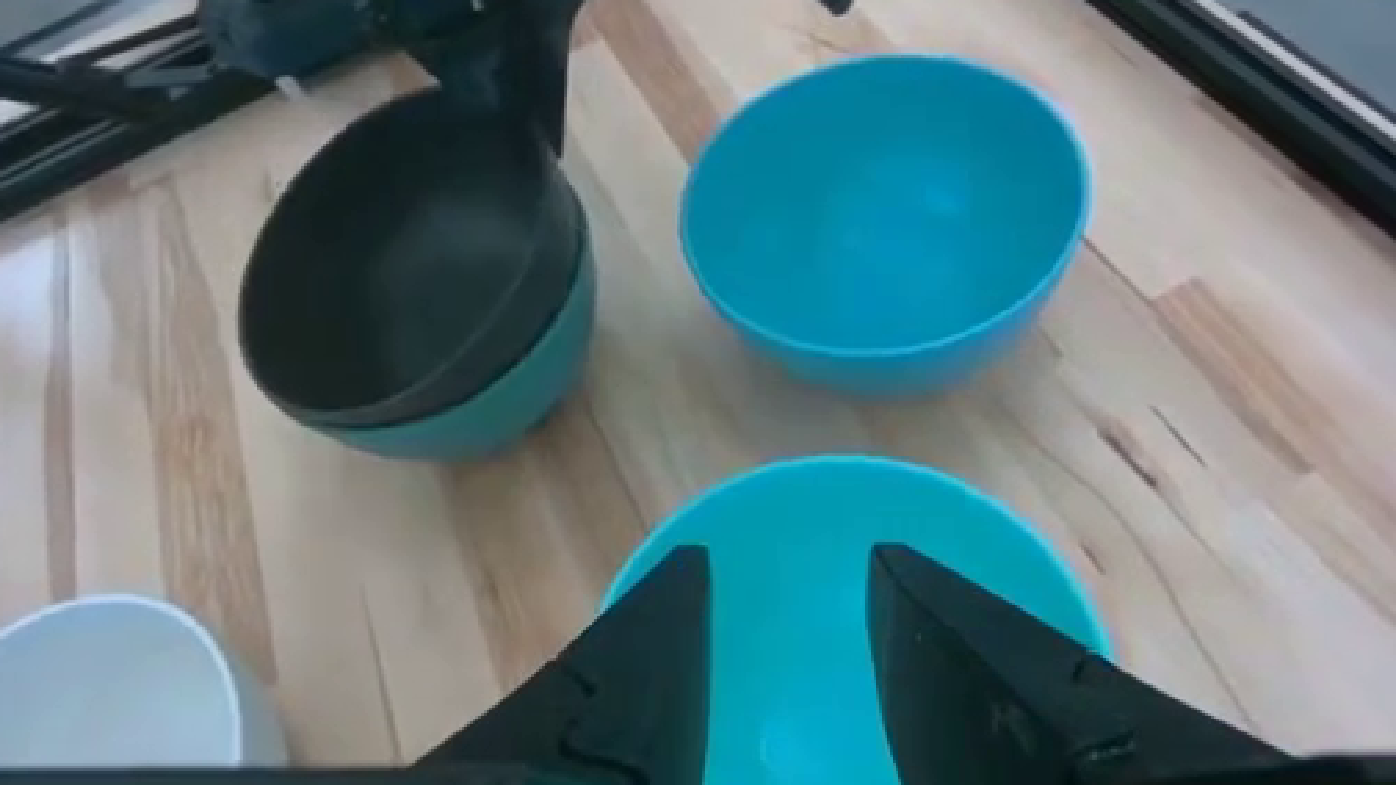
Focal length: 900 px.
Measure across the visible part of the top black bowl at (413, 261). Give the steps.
True span ≈ 14.5 cm
Edge pixels: (272, 400), (538, 134)
Span in the image = √((538 - 272)² + (400 - 134)²) = 376 px
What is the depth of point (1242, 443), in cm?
33.4
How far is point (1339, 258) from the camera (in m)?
0.365
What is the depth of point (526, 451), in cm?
40.1
